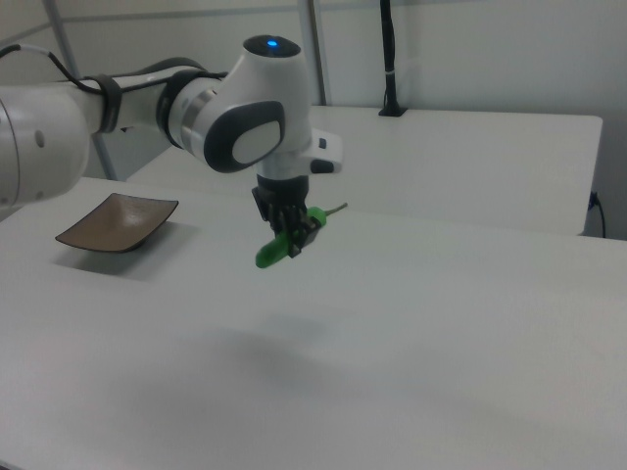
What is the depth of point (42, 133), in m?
0.518
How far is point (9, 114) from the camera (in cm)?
51.1
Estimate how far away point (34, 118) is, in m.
0.516
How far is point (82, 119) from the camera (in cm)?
56.0
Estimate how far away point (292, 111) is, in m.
0.735
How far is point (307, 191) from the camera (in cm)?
86.1
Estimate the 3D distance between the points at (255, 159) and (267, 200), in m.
0.142
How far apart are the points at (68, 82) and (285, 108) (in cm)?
24.6
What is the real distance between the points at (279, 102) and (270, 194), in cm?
16.1
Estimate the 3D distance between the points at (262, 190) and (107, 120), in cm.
24.0
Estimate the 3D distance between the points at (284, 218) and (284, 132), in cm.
16.6
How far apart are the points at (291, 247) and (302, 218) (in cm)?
7.8
